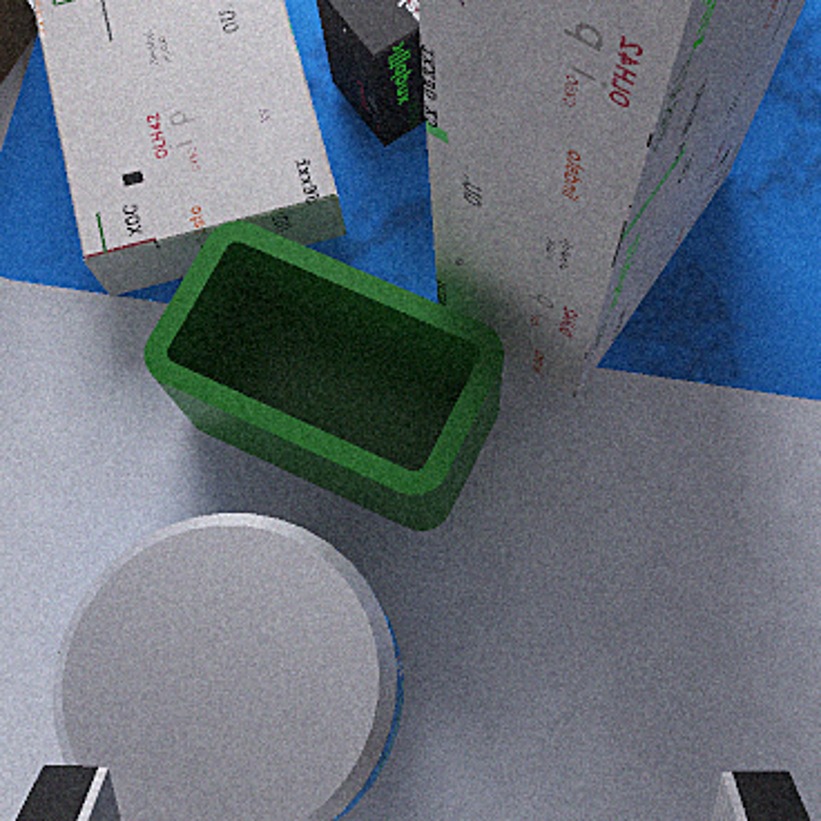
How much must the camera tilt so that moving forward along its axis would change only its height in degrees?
20°
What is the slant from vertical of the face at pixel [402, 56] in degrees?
1°
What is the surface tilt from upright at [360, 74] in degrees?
0°
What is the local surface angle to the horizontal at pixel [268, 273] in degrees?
90°
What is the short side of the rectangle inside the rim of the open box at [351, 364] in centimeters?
3.7 centimeters
